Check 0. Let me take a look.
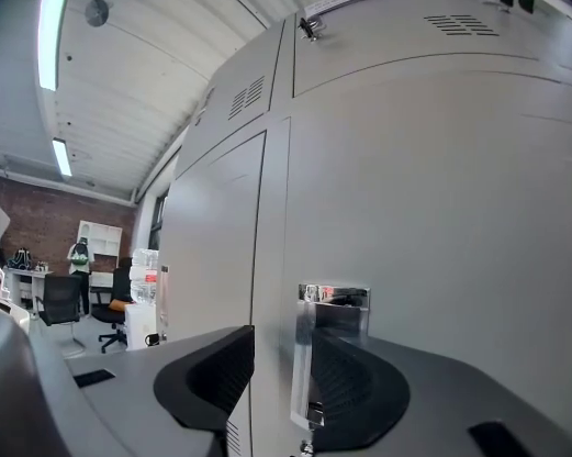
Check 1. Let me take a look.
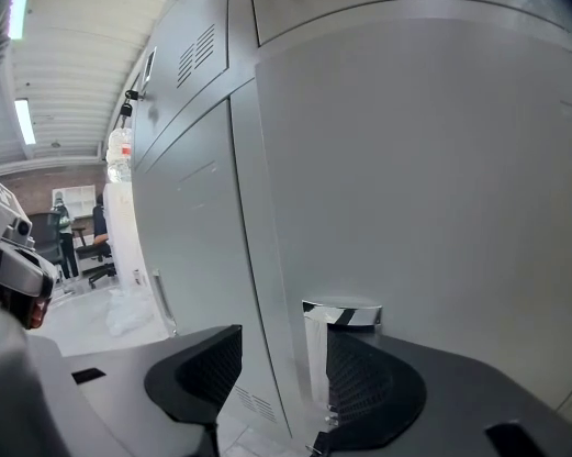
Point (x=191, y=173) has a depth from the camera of 13.7 cm.
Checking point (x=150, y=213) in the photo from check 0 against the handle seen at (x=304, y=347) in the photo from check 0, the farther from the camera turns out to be point (x=150, y=213) in the photo from check 0.
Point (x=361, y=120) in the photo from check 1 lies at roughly 6.9 cm from the camera.
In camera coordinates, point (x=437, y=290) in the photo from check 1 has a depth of 5.9 cm.
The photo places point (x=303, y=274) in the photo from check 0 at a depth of 11.0 cm.
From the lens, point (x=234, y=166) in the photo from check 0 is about 17.9 cm away.
